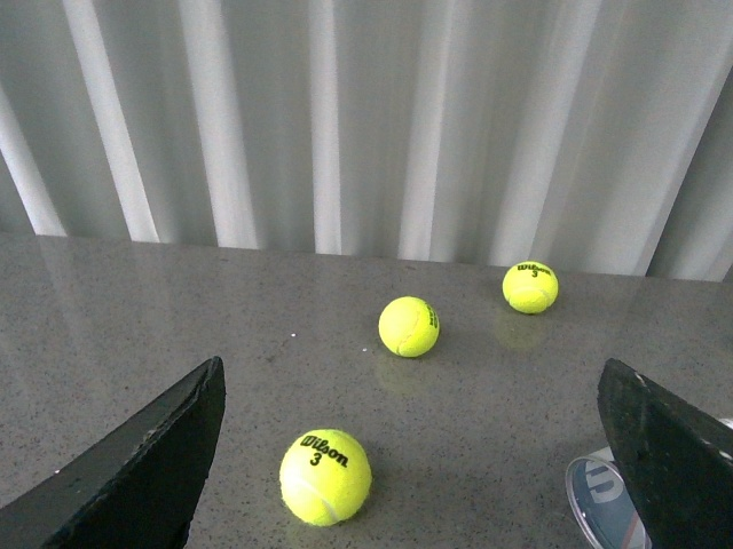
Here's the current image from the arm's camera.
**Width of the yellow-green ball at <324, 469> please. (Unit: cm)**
Roughly 6.6 cm.

